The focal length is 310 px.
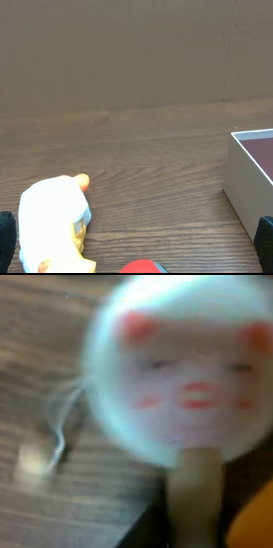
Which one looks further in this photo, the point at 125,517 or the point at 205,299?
the point at 125,517

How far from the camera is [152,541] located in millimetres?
72

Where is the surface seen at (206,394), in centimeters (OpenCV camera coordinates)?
(1.8, -0.5, 8.0)

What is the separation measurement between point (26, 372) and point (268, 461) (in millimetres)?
77

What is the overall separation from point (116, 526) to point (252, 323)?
75 mm

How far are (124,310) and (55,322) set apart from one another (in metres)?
0.025

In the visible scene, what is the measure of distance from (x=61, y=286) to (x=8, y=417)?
0.043 m

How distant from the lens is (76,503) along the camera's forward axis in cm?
10.5

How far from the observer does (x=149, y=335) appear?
0.079 meters

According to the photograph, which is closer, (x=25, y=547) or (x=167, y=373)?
(x=167, y=373)

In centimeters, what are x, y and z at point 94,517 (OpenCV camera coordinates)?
(-1.3, 3.4, 10.4)

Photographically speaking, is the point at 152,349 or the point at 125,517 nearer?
the point at 152,349

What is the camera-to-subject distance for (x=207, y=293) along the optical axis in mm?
75

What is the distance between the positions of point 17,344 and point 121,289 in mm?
35

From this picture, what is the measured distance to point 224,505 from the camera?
8.8 centimetres

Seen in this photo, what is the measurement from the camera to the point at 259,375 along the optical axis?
78 millimetres

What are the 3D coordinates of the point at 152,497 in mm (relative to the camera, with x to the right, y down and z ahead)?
(5, 27, 98)

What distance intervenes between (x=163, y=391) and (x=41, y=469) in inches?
1.96

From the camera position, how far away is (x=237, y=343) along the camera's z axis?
7.6 centimetres

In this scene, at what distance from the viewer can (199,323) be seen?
0.075 m

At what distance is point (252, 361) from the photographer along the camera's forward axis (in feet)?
0.252
